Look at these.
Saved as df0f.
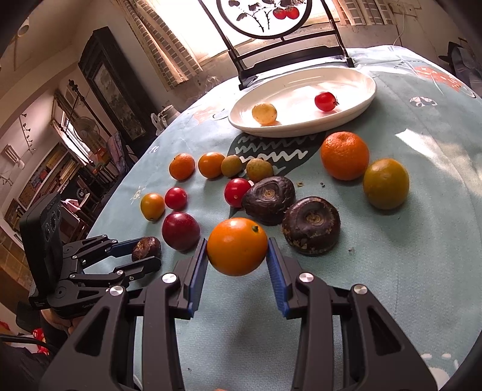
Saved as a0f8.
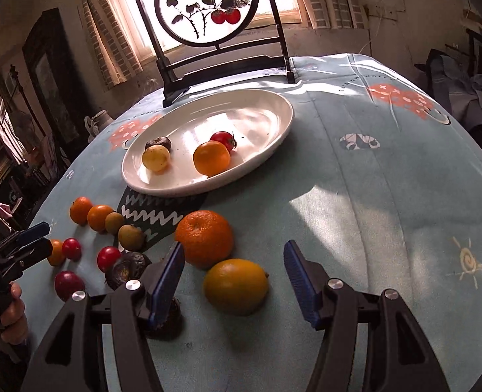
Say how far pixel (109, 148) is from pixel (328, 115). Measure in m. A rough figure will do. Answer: 0.47 m.
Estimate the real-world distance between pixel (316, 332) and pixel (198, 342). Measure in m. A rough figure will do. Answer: 0.08 m.
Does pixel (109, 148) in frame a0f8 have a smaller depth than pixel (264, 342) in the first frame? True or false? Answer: False.
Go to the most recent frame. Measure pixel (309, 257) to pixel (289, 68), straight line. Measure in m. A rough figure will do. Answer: 0.44 m.
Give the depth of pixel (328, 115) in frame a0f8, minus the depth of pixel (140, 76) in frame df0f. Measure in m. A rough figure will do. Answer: -1.00 m.
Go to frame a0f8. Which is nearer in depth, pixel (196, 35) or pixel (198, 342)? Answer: Pixel (198, 342).
